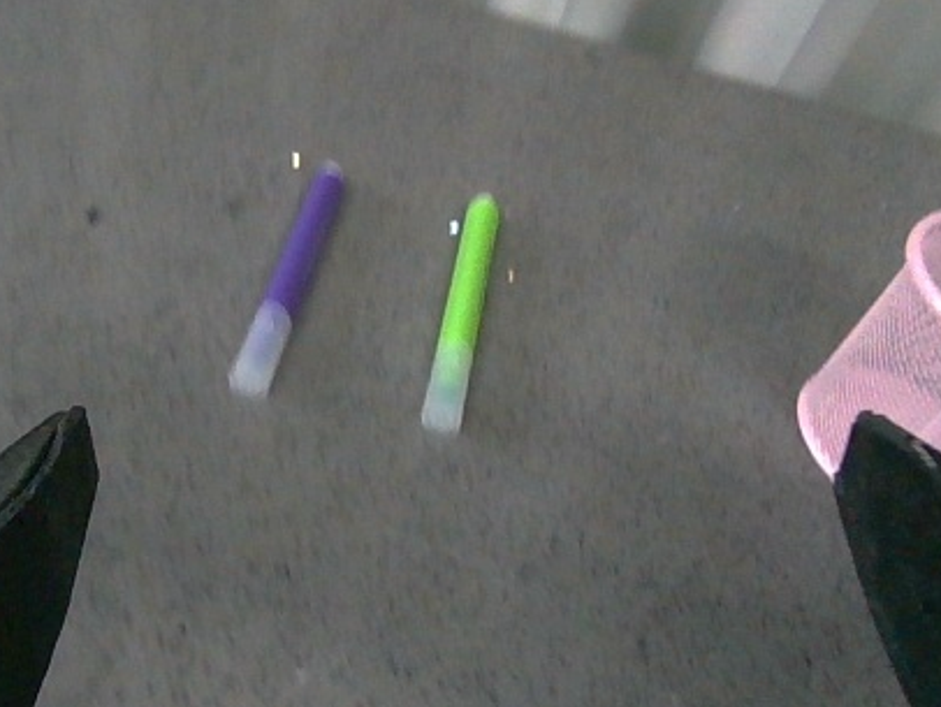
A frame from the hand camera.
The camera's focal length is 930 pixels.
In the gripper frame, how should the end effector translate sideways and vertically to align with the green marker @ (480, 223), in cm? Right: 4.2 cm / down: 13.9 cm
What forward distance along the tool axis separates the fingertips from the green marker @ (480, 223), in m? ~0.312 m
